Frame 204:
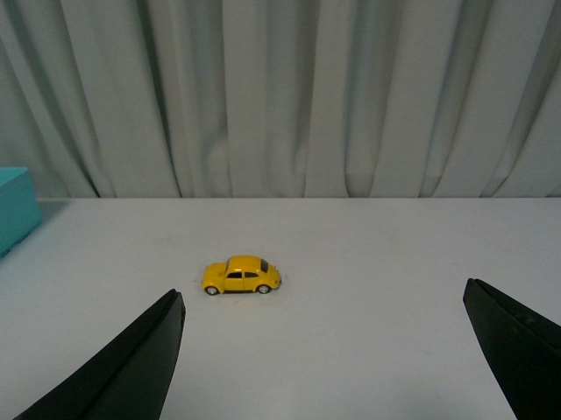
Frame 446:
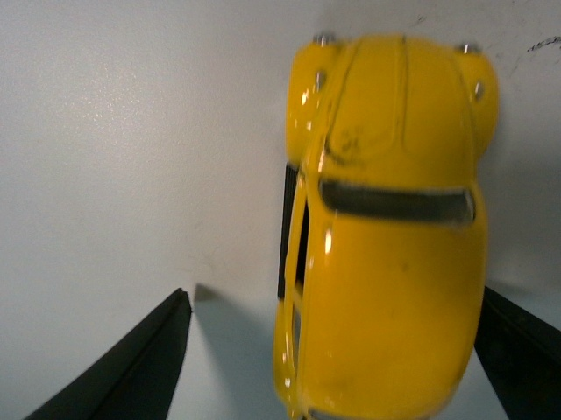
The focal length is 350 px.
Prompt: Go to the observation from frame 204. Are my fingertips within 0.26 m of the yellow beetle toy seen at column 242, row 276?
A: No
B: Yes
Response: A

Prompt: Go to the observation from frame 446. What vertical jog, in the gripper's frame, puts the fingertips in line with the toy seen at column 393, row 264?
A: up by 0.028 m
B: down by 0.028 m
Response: A

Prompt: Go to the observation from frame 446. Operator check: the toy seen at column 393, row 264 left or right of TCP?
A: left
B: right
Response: B

